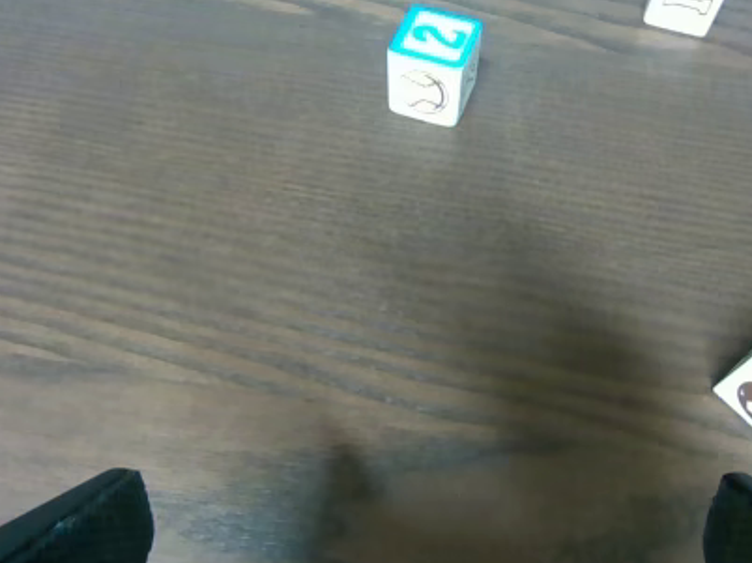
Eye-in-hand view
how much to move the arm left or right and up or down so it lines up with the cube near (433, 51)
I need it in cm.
I'd say 0.3 cm right and 5.2 cm up.
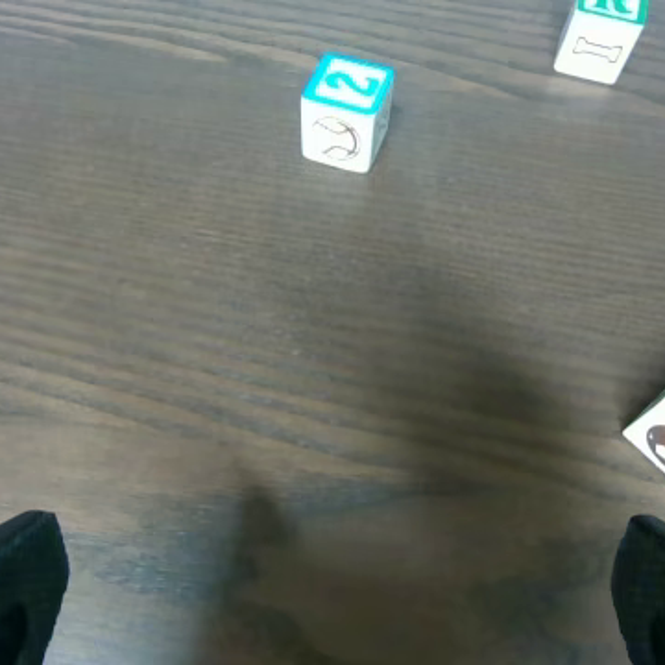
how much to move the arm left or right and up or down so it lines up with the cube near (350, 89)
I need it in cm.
I'd say 0.6 cm right and 5.5 cm up.
